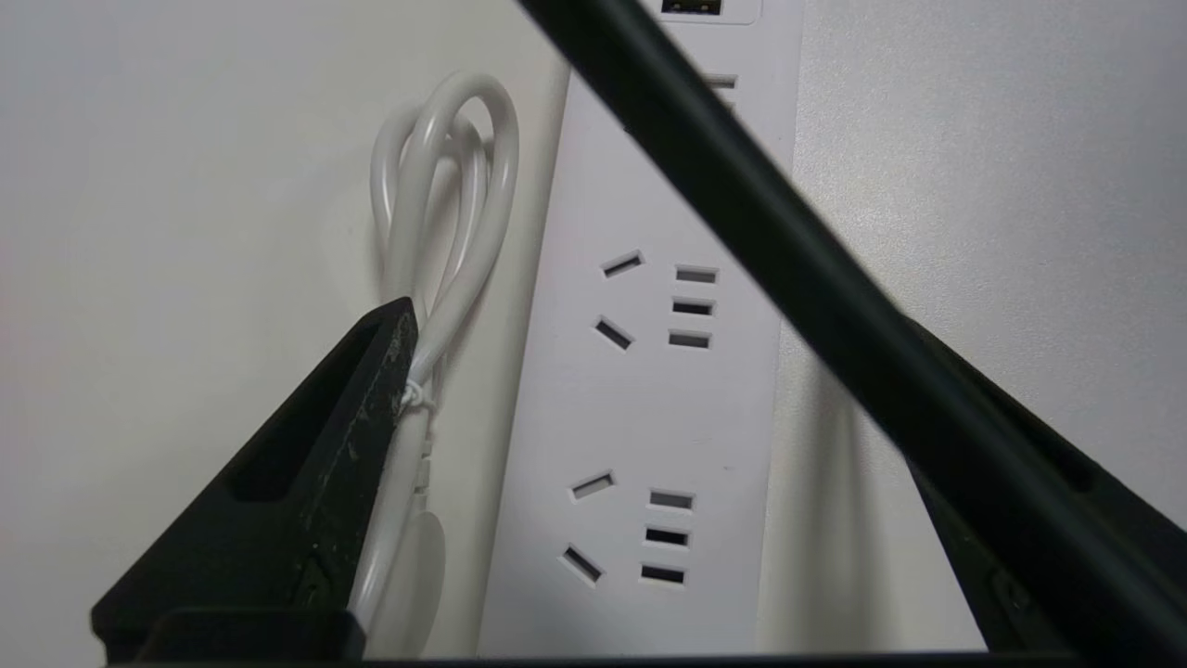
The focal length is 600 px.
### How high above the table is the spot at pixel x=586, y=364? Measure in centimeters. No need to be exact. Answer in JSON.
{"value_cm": 3}

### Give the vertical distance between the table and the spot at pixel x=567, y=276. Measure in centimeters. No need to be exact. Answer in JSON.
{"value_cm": 3}

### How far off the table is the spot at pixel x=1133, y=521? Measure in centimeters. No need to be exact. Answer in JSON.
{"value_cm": 6}

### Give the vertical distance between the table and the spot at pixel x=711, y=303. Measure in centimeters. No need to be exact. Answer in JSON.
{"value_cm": 3}

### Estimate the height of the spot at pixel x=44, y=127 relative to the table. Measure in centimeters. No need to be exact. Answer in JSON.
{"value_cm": 0}

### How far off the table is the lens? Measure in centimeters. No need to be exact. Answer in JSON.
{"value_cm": 15}

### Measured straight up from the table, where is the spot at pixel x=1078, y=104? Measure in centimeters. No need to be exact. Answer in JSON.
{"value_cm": 0}

